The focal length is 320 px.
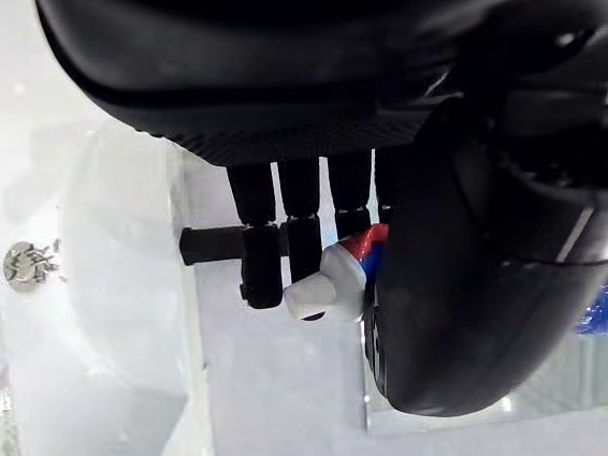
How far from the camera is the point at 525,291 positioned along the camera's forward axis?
0.04m

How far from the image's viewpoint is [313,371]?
0.60 metres

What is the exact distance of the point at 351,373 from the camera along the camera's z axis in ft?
1.98

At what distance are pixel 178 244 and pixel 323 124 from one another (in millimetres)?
477

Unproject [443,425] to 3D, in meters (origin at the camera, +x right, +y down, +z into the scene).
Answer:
(0.273, 0.388, 0.602)

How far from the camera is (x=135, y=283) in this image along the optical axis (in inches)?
18.52

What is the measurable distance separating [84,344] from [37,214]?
0.18 m

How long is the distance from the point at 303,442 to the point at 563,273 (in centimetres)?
69.4

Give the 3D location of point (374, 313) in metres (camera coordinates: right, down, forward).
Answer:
(0.019, 0.024, 0.086)

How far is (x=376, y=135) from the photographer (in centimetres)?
6.8

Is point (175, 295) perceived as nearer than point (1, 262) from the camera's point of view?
No

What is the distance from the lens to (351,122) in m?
0.06

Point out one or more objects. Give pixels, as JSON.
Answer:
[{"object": "white cap", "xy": [315, 293]}]

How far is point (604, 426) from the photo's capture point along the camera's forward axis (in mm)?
608

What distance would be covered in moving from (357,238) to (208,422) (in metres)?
0.62

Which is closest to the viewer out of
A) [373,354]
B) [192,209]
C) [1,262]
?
[373,354]

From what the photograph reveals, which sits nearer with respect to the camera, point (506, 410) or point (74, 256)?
point (74, 256)

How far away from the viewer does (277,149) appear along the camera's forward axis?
0.260 feet
